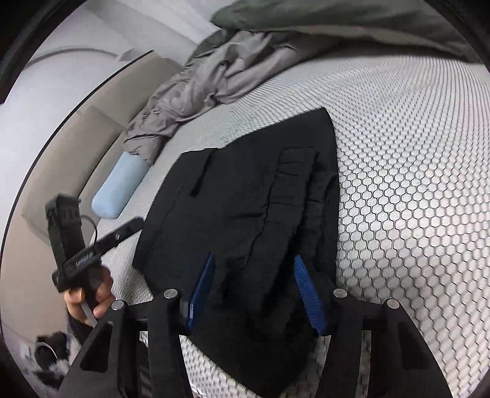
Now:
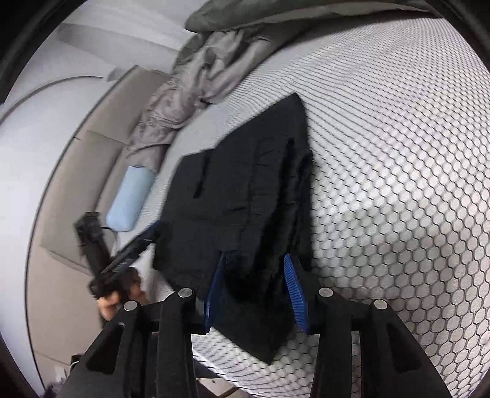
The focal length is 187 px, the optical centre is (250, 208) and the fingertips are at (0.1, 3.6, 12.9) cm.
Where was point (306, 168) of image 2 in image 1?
[331, 189]
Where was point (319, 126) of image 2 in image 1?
[347, 148]
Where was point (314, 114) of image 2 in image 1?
[342, 133]
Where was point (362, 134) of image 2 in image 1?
[393, 166]
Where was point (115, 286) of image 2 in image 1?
[81, 282]
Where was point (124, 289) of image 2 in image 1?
[91, 287]
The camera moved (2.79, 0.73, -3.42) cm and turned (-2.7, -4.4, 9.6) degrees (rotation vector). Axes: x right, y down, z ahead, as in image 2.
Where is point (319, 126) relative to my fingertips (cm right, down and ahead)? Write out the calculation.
In image 1: (347, 148)
Lens distortion: too large to triangulate
Depth by eye ~ 22.1 cm
Right of the camera ~ 9.2 cm
Down from the camera ~ -10.9 cm
From the fingertips = (right, down, depth) - fingertips = (9.2, -10.9, 22.1) - (0.1, 3.6, 12.9) = (9.1, -14.5, 9.2) cm
Between the fingers? no
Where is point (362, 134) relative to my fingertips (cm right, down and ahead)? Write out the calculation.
In image 1: (393, 166)
Lens distortion: too large to triangulate
Depth by eye ~ 17.2 cm
Right of the camera ~ 12.6 cm
Down from the camera ~ -8.4 cm
From the fingertips = (right, down, depth) - fingertips = (12.6, -8.4, 17.2) - (0.1, 3.6, 12.9) = (12.5, -12.0, 4.3) cm
Between the fingers? no
